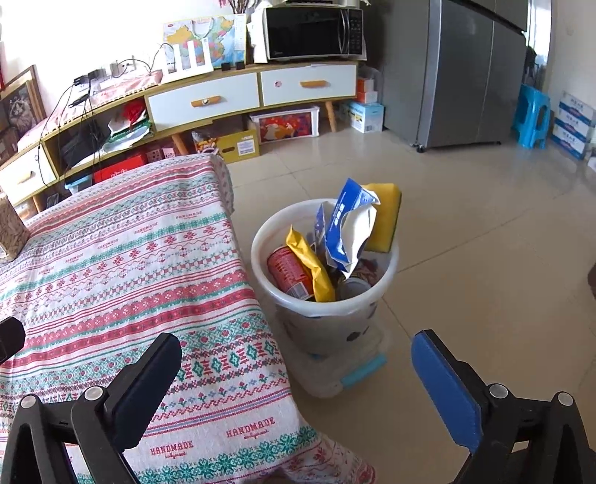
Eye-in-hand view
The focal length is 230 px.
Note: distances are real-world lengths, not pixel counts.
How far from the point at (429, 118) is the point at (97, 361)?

~57.5 in

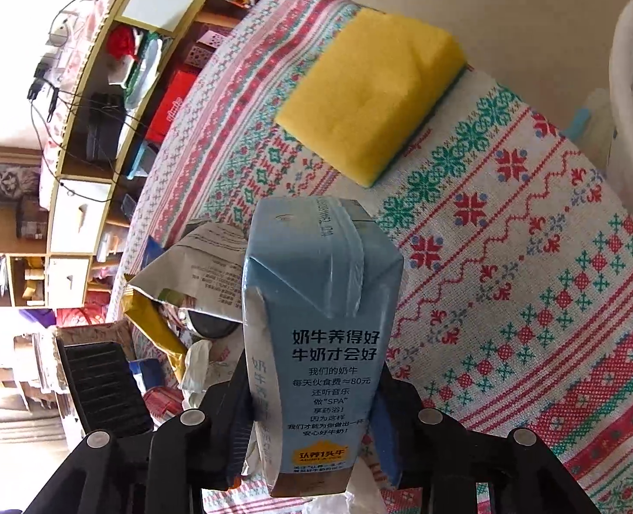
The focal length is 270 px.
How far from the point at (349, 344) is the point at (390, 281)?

~0.8 in

